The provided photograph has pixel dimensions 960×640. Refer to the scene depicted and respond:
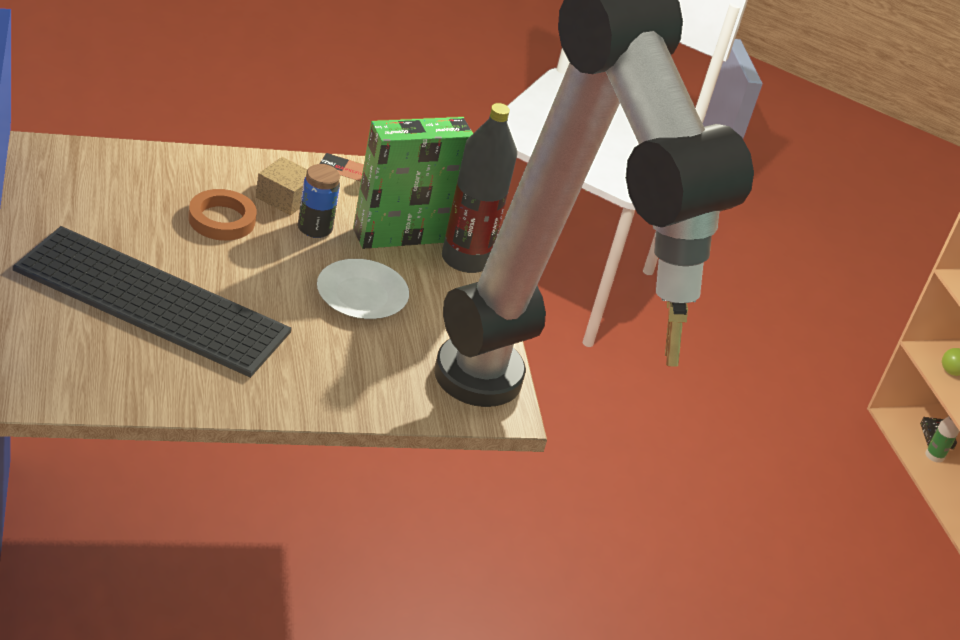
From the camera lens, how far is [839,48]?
5.170 metres

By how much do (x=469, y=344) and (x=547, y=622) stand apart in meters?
1.061

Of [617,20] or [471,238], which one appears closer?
[617,20]

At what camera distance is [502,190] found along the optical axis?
2.675 meters

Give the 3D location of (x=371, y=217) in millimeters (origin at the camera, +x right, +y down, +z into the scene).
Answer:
(-185, -174, 2727)

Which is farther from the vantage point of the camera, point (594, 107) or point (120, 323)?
point (120, 323)

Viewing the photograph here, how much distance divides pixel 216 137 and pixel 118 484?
4.361 feet

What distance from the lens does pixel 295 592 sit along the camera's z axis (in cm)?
325.9

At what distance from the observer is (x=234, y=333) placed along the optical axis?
8.274 ft

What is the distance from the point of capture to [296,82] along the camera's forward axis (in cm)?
469.5

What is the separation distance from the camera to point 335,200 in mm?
2727

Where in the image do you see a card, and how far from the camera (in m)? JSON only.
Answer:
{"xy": [344, 166], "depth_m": 2.943}

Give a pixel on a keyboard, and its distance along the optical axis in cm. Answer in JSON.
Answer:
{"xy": [154, 300], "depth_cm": 254.1}

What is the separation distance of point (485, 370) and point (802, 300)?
2.037 m

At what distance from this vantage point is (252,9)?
496.2cm

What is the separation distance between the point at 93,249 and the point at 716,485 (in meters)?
1.703

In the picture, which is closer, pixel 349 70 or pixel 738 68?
pixel 738 68

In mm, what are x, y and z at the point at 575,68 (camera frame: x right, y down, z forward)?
(125, -329, 2100)

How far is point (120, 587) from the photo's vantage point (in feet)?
10.451
